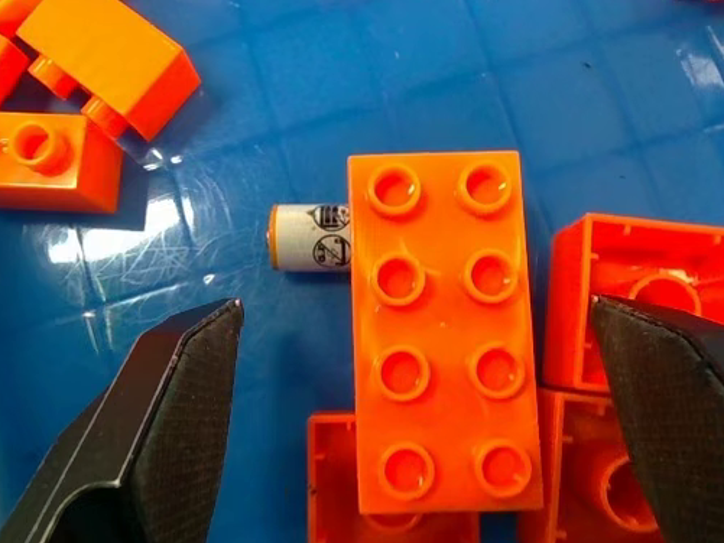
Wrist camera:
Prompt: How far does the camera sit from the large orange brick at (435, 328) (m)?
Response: ~0.095 m

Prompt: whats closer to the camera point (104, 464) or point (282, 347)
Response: point (104, 464)

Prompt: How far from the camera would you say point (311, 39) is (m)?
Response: ~0.134 m

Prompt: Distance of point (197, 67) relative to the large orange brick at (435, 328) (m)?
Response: ~0.084 m

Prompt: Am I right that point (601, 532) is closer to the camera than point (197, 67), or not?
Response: yes

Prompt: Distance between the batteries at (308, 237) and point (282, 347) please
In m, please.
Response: ~0.025 m

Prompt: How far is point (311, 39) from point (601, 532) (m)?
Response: ~0.118 m

